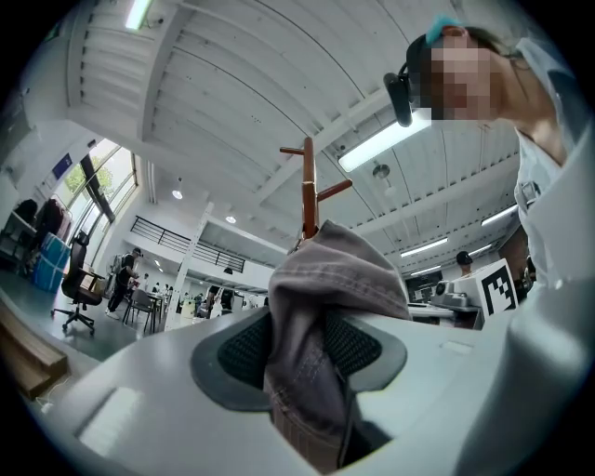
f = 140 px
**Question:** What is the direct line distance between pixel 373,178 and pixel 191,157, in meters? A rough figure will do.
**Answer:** 2.65 m

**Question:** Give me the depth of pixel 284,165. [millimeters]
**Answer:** 1721 mm

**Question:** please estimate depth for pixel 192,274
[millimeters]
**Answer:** 1096 mm

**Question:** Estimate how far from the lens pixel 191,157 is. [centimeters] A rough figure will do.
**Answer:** 157 cm

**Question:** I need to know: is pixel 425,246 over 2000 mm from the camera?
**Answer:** yes

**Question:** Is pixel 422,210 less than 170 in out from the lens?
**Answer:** yes

